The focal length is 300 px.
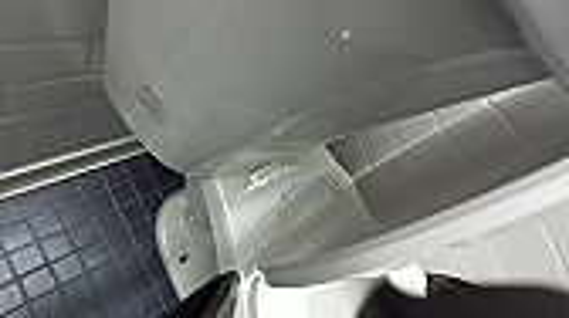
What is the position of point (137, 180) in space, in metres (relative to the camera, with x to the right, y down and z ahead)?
(-0.350, 0.034, 0.737)

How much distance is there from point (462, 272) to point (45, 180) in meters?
0.854

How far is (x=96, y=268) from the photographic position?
65.9cm

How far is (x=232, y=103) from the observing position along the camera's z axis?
23.2 cm

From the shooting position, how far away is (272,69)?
0.186 m

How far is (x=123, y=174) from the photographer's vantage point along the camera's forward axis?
724 mm

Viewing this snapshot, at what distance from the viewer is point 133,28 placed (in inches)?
9.14

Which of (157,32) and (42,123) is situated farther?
(42,123)

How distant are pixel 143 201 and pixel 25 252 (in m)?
0.241

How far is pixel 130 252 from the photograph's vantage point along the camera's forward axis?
27.54 inches

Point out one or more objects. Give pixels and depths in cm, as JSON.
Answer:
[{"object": "dark blue small-tiled floor", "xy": [59, 245], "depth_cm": 63.1}]

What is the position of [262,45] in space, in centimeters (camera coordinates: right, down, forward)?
(-1.0, -7.0, 17.4)

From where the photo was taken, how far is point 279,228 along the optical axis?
1.479 ft

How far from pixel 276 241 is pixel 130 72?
0.941ft

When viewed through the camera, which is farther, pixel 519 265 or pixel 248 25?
pixel 519 265

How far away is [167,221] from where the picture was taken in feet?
2.362

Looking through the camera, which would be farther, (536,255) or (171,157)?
(536,255)

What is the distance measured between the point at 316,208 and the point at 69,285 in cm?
54.9
